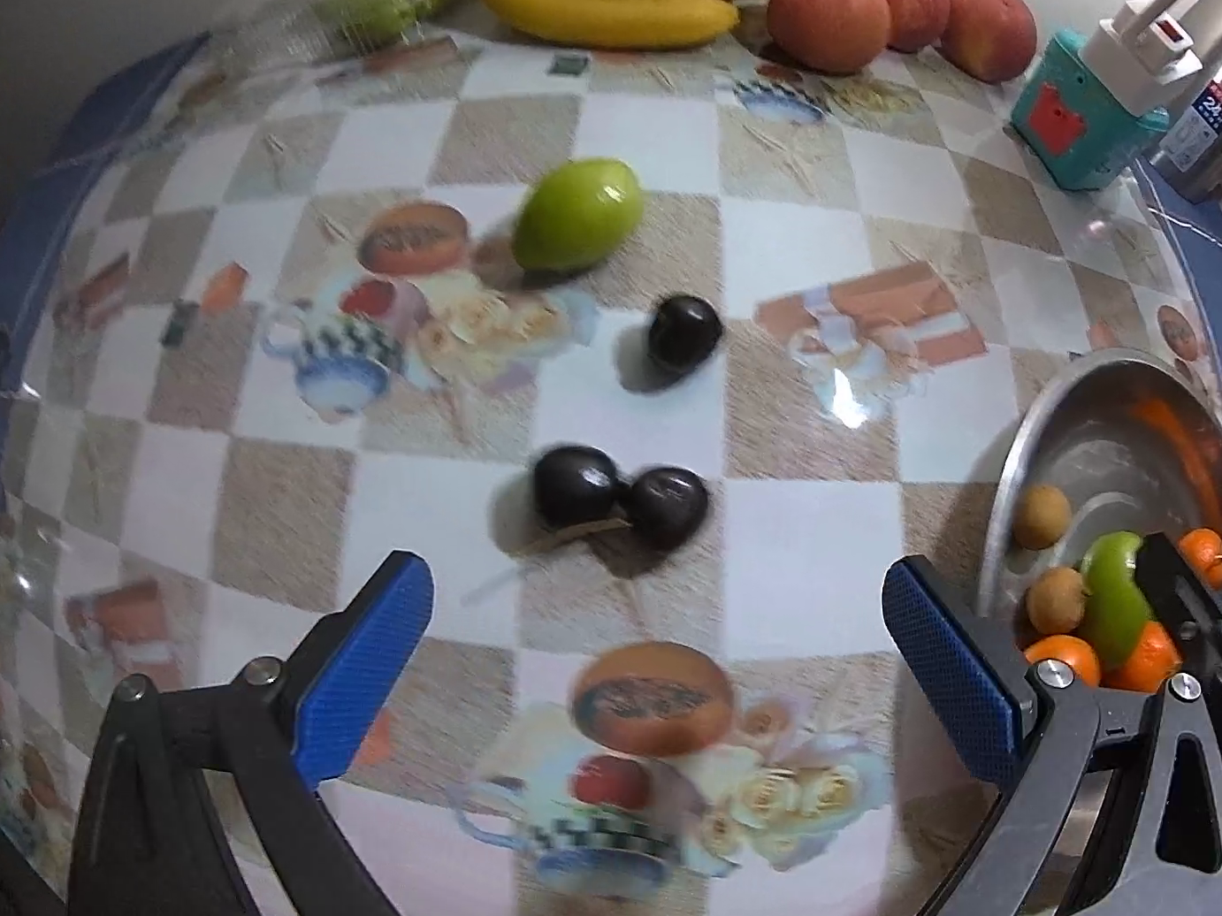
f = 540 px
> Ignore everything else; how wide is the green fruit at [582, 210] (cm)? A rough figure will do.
My estimate is 4 cm.
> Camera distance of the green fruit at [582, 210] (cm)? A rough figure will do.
Approximately 18 cm.
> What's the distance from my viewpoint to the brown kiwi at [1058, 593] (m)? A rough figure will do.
The brown kiwi at [1058, 593] sits about 0.15 m away.
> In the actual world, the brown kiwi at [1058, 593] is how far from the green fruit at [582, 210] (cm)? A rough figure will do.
About 23 cm apart.
